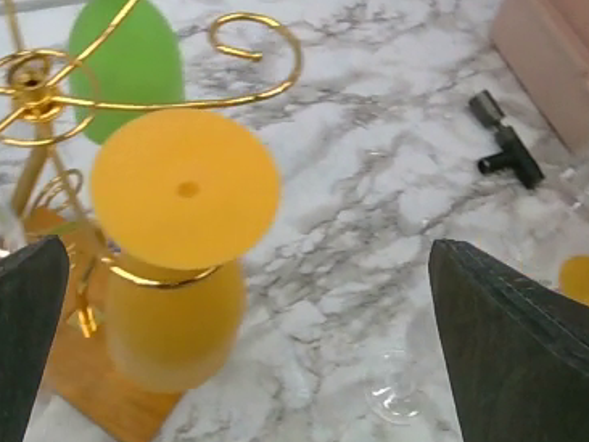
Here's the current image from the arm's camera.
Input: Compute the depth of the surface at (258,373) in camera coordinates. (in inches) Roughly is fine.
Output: 23 inches
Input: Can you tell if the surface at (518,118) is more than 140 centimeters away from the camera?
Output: no
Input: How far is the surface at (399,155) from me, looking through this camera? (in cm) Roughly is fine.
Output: 72 centimeters
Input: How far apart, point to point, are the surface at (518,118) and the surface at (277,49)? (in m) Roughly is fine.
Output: 0.31 meters
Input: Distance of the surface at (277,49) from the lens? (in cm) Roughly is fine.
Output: 76 centimeters
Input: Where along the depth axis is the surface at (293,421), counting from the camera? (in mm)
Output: 559 millimeters
